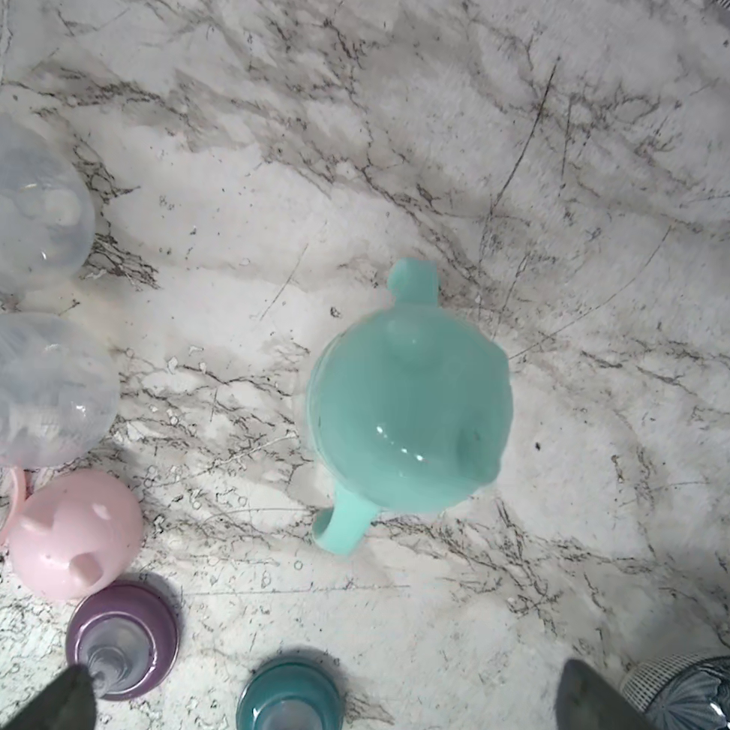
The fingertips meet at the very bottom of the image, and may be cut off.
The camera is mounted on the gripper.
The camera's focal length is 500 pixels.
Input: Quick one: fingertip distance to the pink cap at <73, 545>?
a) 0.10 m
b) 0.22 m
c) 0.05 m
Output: b
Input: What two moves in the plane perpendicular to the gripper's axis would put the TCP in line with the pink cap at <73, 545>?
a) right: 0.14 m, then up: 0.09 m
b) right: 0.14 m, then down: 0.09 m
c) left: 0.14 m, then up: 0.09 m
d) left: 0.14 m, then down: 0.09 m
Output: d
